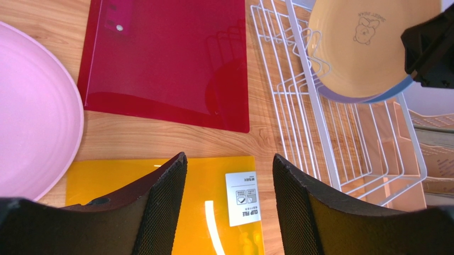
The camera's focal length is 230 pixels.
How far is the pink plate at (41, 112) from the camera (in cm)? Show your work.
Real size ≈ 14.6 cm
Edge pixels: (41, 45), (41, 196)
Apparent size = 196 − 45 = 151 px
Distance from the camera = focal length × real size / apparent size = 230 × 14.6 / 151 = 22.2 cm
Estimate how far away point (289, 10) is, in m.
0.33
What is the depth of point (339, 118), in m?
0.54
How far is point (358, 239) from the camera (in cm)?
5.3
